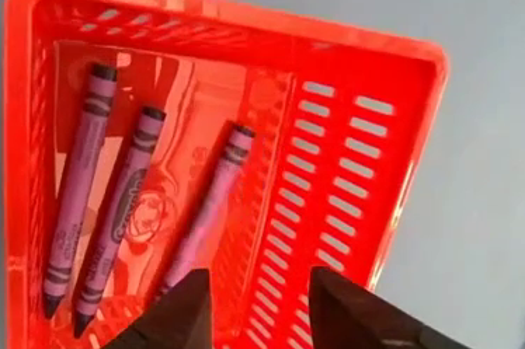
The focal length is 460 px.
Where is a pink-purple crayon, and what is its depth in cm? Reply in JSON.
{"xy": [79, 171], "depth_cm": 14.5}
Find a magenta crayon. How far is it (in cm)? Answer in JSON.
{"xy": [135, 167], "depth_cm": 15.2}
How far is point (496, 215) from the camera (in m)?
0.265
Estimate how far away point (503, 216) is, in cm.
26.8
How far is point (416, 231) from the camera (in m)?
0.242
